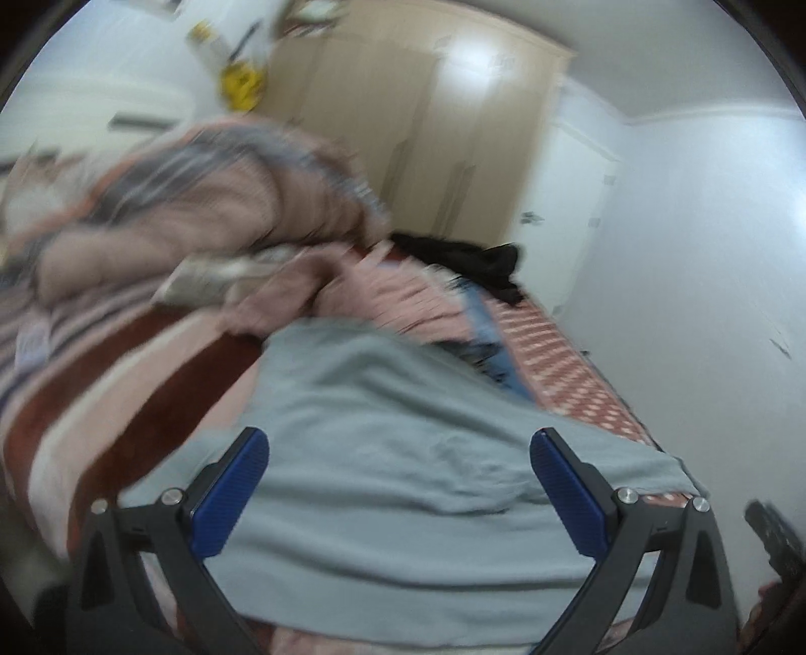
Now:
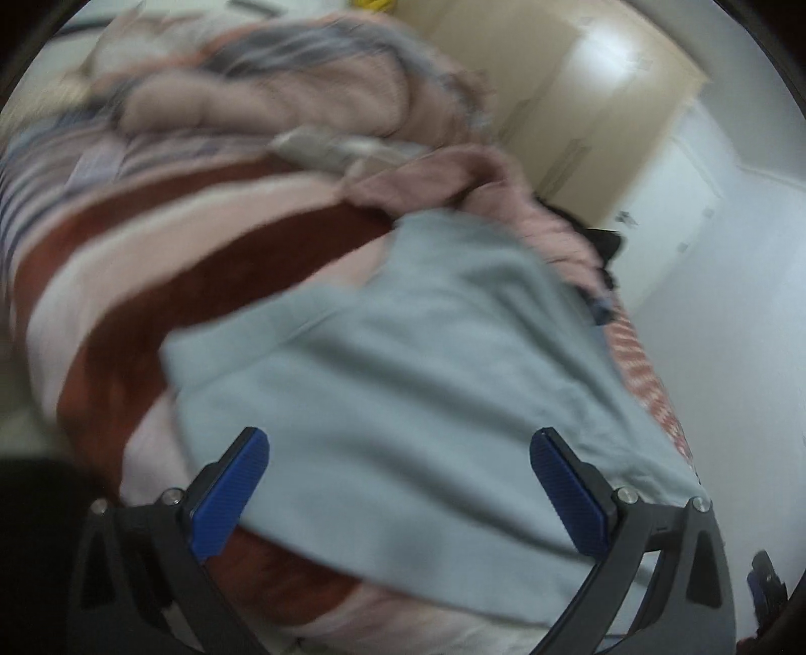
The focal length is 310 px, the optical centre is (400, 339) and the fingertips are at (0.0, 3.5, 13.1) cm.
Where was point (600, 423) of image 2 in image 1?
[486, 460]
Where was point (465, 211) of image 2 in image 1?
[317, 316]
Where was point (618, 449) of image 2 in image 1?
[507, 479]
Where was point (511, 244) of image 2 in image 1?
[360, 332]
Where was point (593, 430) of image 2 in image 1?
[470, 473]
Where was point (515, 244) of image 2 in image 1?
[364, 330]
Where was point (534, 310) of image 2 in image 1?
[399, 381]
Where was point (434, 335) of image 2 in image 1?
[295, 444]
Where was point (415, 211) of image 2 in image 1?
[278, 328]
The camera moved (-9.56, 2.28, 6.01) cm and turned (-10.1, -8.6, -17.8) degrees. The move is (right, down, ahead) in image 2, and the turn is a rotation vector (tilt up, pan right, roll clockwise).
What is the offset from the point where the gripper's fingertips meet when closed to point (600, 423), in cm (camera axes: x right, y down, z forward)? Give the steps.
Same point in image 1: (486, 460)
Lens distortion: too large to triangulate
Depth ≈ 23.6 cm
Right of the camera ≈ 18.6 cm
Down from the camera ≈ 7.8 cm
Offset = (right, down, depth) − fingertips = (18.6, 7.8, 23.6) − (0.0, 3.5, 13.1) = (18.6, 4.3, 10.5) cm
Would closing now pinch that exact spot? no
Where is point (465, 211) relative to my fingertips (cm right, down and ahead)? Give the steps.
Same point in image 1: (317, 316)
Lens distortion: too large to triangulate
Depth ≈ 32.0 cm
Right of the camera ≈ 7.2 cm
Down from the camera ≈ -14.3 cm
Offset = (right, down, depth) − fingertips = (7.2, -14.3, 32.0) − (0.0, 3.5, 13.1) = (7.2, -17.8, 18.9) cm
Would closing now pinch that exact spot? no
